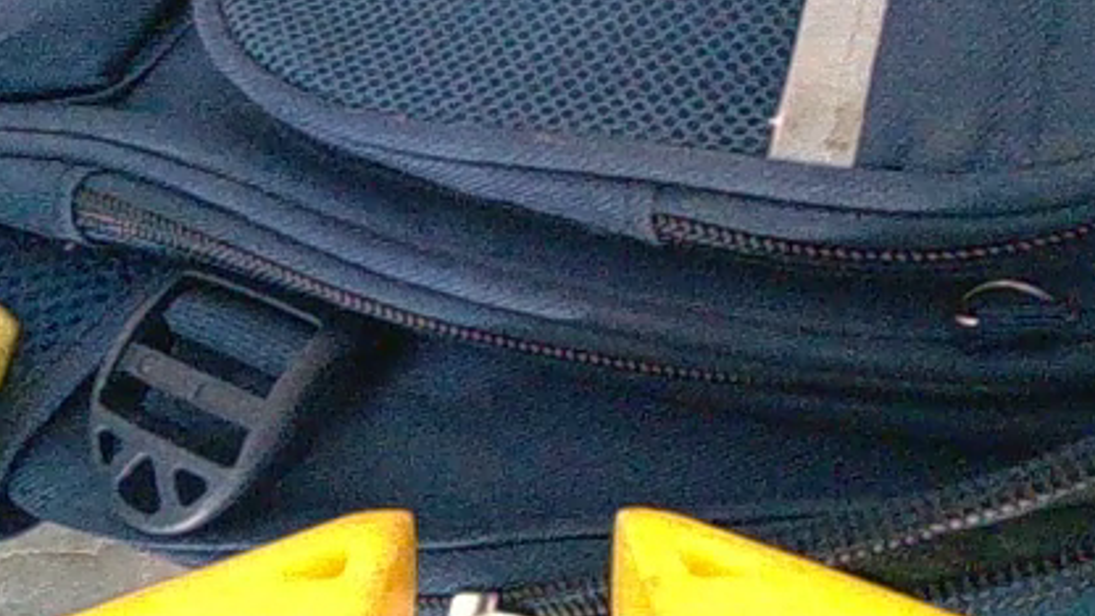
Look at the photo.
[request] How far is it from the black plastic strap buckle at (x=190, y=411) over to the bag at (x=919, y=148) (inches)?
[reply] Approximately 4 inches.
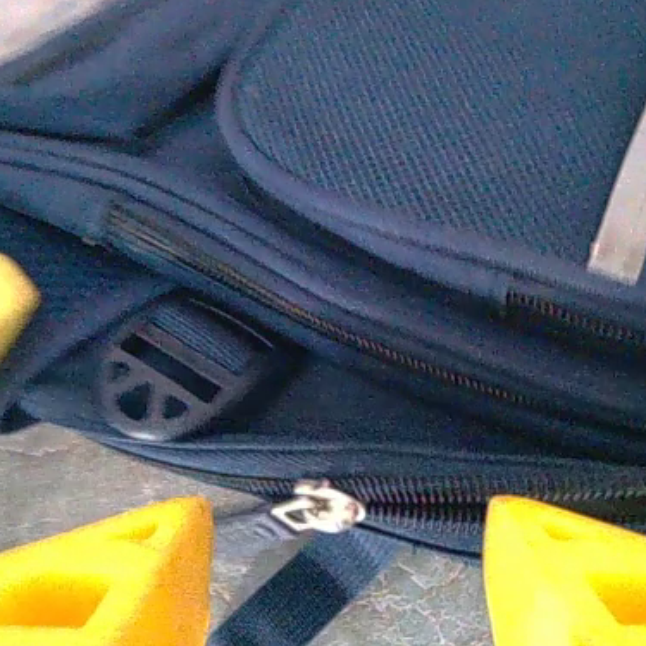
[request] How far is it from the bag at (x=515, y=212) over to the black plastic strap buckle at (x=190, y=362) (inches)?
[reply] Approximately 3 inches.
